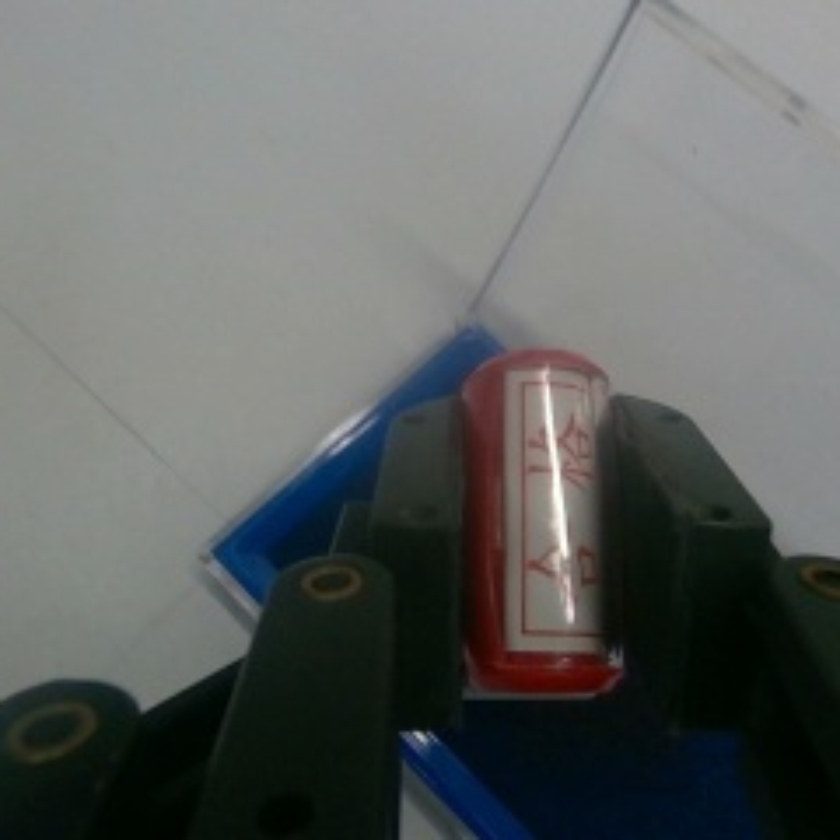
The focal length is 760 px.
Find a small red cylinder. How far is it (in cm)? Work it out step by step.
Position in the image: (533, 393)
Opposite edges: (539, 351), (544, 694)
Size in the image = √((544 − 539)² + (694 − 351)²) = 343 px
Physical size ≈ 4.6 cm
Distance = focal length × physical size / size in the image = 760 × 4.6 / 343 = 10.2 cm
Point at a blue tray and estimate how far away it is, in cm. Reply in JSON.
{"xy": [547, 768], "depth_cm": 15.4}
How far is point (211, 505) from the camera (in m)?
0.181
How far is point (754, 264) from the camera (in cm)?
22.5
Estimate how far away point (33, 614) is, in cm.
16.8
